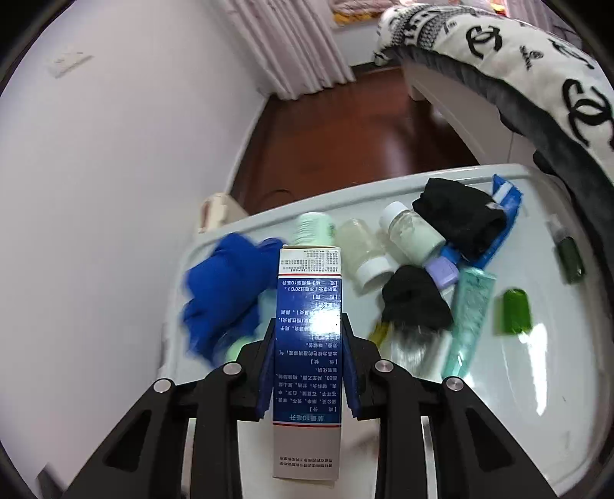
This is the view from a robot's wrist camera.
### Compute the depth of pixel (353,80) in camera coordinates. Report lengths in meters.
About 1.274 m

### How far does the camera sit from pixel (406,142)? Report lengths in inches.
About 33.5 in

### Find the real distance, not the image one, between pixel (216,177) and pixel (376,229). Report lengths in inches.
About 32.8 in

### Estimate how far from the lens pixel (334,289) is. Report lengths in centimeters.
About 10.9 cm

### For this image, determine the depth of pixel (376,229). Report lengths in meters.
About 0.268 m

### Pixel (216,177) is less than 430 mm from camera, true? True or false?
False

